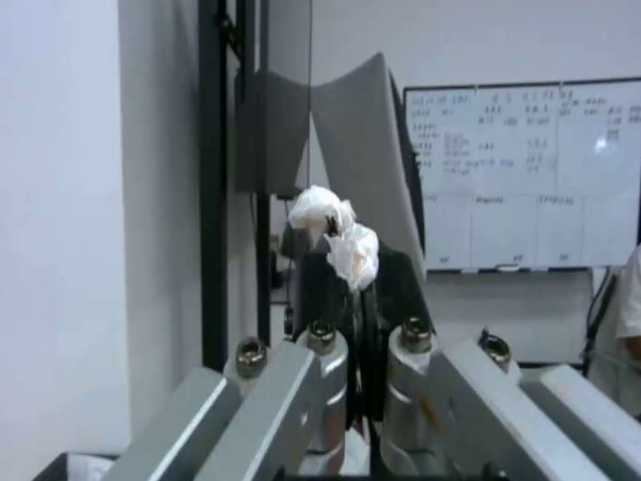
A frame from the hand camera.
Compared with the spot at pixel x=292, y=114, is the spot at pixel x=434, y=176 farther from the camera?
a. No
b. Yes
b. Yes
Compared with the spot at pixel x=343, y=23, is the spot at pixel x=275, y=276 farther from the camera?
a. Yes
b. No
b. No
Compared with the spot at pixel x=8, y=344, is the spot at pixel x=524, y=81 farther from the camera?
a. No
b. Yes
b. Yes
